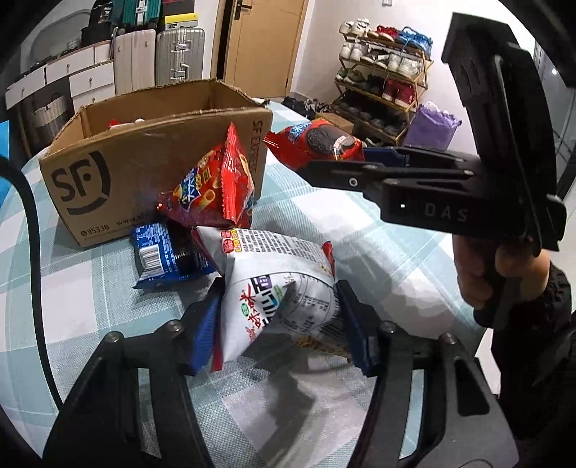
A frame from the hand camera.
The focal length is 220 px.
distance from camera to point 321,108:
2.527m
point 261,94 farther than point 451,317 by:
2.686m
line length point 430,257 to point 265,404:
0.336m
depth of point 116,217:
0.219m
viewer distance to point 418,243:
0.336m
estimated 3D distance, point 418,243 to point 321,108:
2.690m
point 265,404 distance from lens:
0.155m
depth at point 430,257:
0.319m
